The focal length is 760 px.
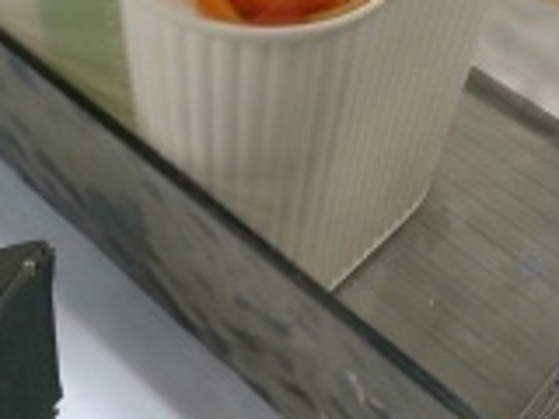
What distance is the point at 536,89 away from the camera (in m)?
0.274

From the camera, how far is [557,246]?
0.245 meters

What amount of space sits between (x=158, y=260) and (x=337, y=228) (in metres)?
0.048

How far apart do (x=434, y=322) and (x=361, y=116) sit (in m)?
0.090

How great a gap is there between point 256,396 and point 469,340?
2.58 inches

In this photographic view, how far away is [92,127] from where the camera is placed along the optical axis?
0.565 ft

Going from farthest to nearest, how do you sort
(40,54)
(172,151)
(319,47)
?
(40,54) > (172,151) > (319,47)

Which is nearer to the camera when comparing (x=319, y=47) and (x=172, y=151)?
(x=319, y=47)

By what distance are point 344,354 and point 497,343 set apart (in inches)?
3.60

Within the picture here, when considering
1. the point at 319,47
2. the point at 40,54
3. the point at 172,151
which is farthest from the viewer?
the point at 40,54

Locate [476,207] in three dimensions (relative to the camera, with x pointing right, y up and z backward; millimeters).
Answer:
(64, 0, -252)

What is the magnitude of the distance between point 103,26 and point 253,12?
0.203 feet

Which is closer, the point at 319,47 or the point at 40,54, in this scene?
the point at 319,47

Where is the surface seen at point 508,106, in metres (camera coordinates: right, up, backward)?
(0.082, 0.037, -0.277)

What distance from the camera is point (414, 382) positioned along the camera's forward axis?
13.6 cm

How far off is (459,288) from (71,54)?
133 mm

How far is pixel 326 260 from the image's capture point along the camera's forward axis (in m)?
0.208

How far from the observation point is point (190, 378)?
212 mm

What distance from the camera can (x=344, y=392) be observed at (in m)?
0.164

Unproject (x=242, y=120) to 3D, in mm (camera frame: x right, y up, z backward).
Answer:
(-7, 16, -142)

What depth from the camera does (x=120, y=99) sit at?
0.172 metres

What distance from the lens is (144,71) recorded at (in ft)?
0.472
